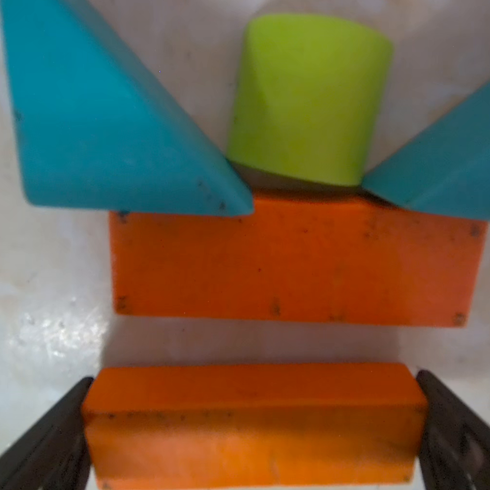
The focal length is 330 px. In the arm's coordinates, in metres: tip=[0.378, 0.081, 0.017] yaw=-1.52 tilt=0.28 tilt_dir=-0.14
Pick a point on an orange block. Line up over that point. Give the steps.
Orange block: at (249, 430)
Spot straight below the gripper: (243, 402)
Error right in the image ≈ 0.001 m
Error up in the image ≈ 0.002 m
Image right, in the arm's axes = (cos(yaw), sin(yaw)) = (cos(-1.52), sin(-1.52)) = (0.051, -0.999)
Image up, in the arm's axes = (-sin(yaw), cos(yaw)) = (0.999, 0.051)
Move = error right × image right + error up × image up = 0.001 × (0.051, -0.999) + 0.002 × (0.999, 0.051) = (0.002, -0.001) m
Target = tip + move = (0.378, 0.081) + (0.002, -0.001) = (0.380, 0.080) m
Distance to move = √(0.002² + (-0.001)²) = 0.002 m
Already lined up (within 0.02 m)? 0.002 < 0.02, so yes
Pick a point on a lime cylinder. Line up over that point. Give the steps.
Lime cylinder: at (306, 98)
Spot straight below the gripper: (243, 402)
Error right in the image ≈ 0.012 m
Error up in the image ≈ 0.077 m
Image right, in the arm's axes = (cos(yaw), sin(yaw)) = (cos(-1.52), sin(-1.52)) = (0.051, -0.999)
Image up, in the arm's axes = (-sin(yaw), cos(yaw)) = (0.999, 0.051)
Move = error right × image right + error up × image up = 0.012 × (0.051, -0.999) + 0.077 × (0.999, 0.051) = (0.078, -0.008) m
Target = tip + move = (0.378, 0.081) + (0.078, -0.008) = (0.456, 0.073) m
Distance to move = √(0.078² + (-0.008)²) = 0.078 m
Already lined up (within 0.02 m)? 0.078 ≥ 0.02, so no
